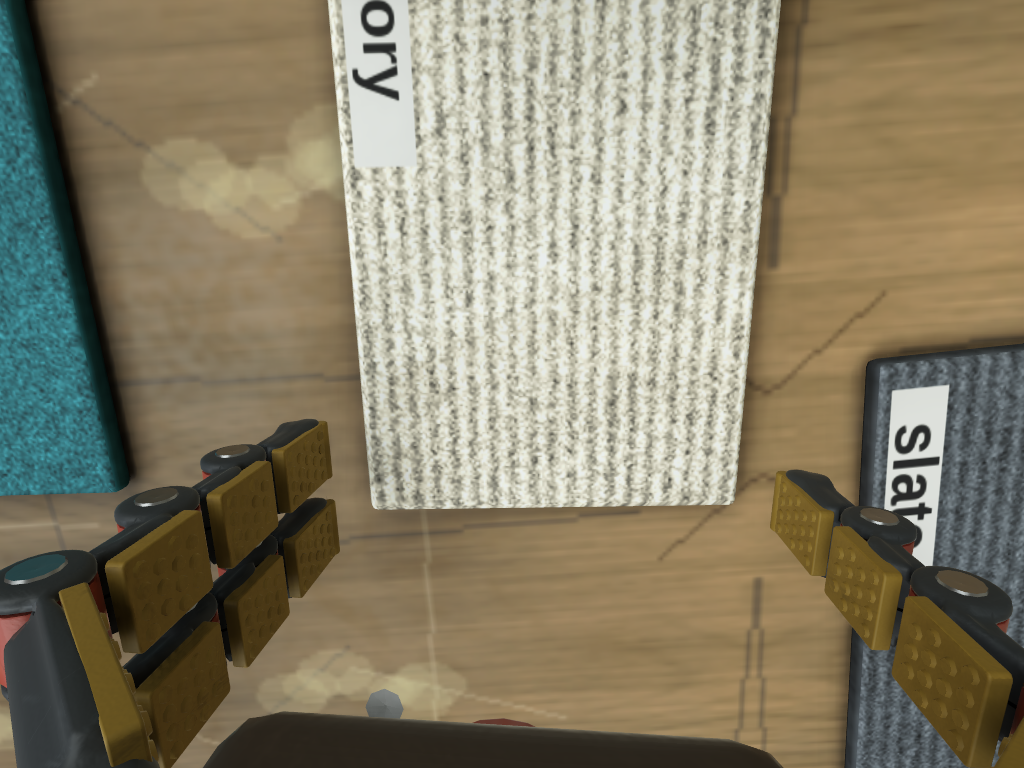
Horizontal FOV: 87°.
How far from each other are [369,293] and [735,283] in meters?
0.116

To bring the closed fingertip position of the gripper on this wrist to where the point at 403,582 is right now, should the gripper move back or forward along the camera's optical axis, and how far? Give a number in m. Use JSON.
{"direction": "forward", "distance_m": 0.043}

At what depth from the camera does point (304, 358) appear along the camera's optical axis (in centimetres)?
18.7

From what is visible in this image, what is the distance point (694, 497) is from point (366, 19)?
182 millimetres

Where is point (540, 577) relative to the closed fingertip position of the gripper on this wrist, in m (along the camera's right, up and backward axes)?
(0.001, -0.042, -0.043)

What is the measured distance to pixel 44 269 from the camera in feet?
0.561

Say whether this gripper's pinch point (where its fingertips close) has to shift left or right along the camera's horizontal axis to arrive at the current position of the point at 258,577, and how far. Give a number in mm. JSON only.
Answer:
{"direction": "left", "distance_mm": 71}

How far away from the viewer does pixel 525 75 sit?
157mm

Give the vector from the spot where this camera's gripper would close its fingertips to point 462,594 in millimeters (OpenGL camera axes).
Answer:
(-30, -49, -44)

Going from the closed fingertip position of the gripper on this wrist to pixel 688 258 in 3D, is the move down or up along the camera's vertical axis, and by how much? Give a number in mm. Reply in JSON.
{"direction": "up", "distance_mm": 72}

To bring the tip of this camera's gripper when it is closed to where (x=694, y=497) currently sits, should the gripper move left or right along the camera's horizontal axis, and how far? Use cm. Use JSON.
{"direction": "right", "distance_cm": 5.4}

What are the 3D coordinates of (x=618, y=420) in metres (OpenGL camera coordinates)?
(0.036, -0.012, -0.183)

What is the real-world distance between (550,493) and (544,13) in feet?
0.486

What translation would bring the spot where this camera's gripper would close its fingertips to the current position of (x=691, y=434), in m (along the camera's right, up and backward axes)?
(0.051, 0.016, -0.019)

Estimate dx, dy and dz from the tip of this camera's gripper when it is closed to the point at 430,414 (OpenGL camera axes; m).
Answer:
(-0.038, 0.023, -0.017)

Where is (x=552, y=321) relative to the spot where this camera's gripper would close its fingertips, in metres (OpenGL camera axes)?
(0.003, 0.053, -0.009)

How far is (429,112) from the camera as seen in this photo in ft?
0.524

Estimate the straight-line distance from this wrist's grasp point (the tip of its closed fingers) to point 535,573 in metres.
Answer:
0.058

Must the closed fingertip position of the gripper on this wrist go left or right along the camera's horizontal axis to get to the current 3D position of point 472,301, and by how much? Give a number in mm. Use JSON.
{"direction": "left", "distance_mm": 23}

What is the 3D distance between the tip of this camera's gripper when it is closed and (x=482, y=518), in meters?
0.046
